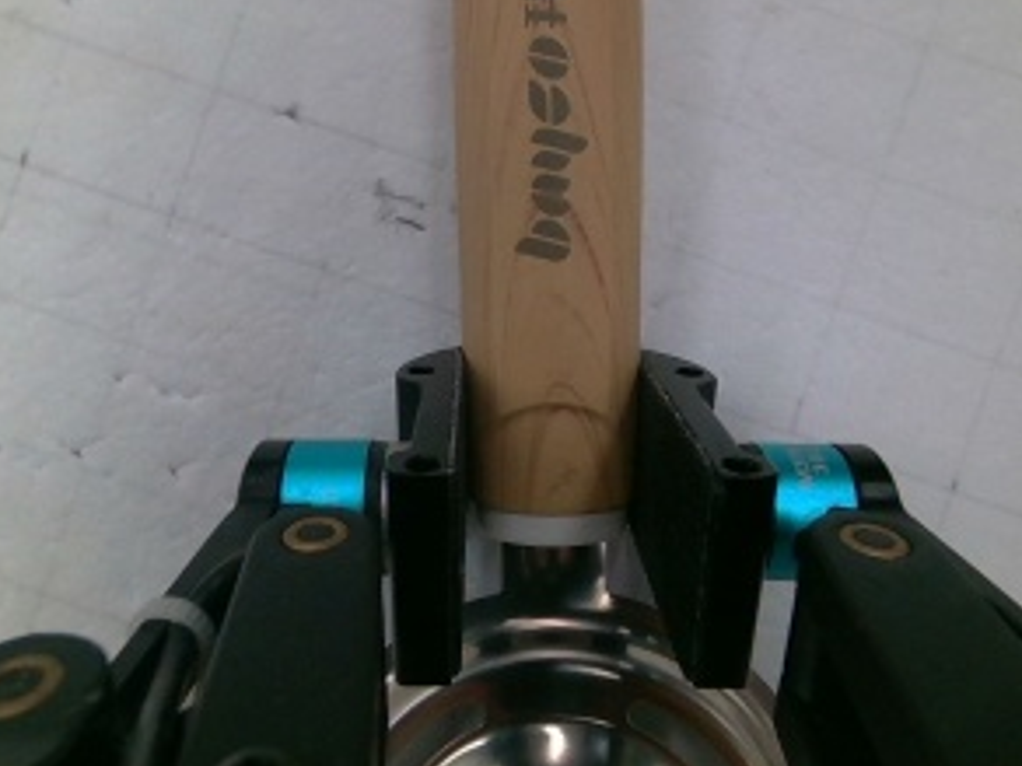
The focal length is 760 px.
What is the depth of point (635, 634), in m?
0.088
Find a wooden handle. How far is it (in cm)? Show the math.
Location: (544, 8)
Endpoints: (463, 237), (638, 237)
Apparent size = 638 − 463 = 175 px
Physical size ≈ 1.9 cm
Depth = focal length × physical size / apparent size = 760 × 1.9 / 175 = 8.3 cm
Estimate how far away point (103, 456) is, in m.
0.111
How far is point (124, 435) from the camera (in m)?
0.111
